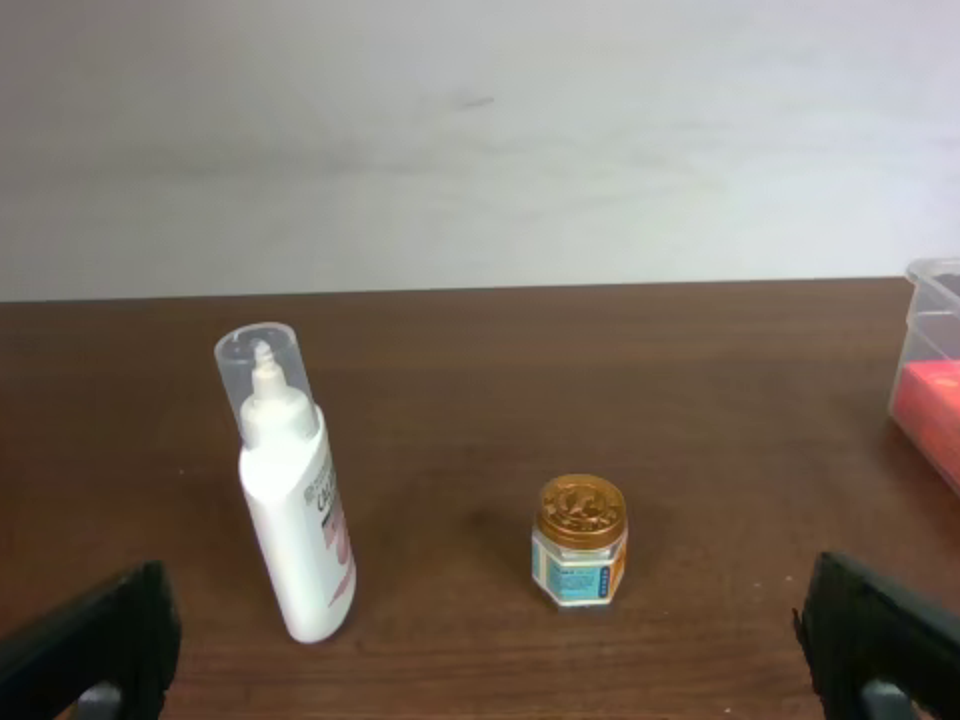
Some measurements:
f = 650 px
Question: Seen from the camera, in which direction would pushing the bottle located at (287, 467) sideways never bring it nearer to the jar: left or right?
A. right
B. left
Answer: B

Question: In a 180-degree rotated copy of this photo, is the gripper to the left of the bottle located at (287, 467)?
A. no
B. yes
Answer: B

